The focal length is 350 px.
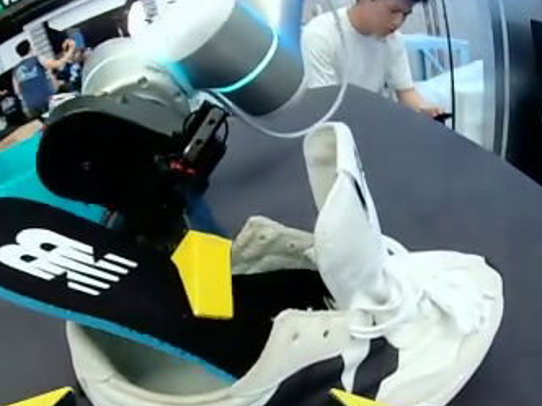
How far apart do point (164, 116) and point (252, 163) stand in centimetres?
34.4

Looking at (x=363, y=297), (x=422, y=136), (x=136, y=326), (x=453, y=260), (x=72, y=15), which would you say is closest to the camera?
(x=136, y=326)

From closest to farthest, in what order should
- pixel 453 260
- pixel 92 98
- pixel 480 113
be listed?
pixel 92 98, pixel 453 260, pixel 480 113

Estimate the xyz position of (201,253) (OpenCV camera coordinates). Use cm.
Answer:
(-3.2, 2.3, 15.8)

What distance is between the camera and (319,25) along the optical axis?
3.436ft

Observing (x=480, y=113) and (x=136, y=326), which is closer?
(x=136, y=326)

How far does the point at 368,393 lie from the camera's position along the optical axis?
0.520 feet

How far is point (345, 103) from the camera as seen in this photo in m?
0.81

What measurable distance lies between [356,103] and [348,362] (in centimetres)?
74.1

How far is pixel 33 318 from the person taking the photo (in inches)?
12.08

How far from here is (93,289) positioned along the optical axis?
0.12 metres

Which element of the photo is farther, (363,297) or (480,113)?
(480,113)

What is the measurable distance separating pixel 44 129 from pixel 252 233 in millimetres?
138

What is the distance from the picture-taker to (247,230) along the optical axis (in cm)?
18.4

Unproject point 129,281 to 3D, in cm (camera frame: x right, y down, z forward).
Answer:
(-6.0, 3.3, 13.6)

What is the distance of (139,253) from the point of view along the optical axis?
0.15 metres

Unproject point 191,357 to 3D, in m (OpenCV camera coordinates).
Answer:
(-0.031, 0.063, 0.127)

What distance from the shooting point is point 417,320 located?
17.2 cm

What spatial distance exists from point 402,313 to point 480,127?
2038mm

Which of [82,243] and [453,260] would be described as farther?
[453,260]

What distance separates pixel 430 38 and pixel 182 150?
270.7 centimetres

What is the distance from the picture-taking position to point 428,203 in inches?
15.49

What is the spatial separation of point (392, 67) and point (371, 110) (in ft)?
1.64
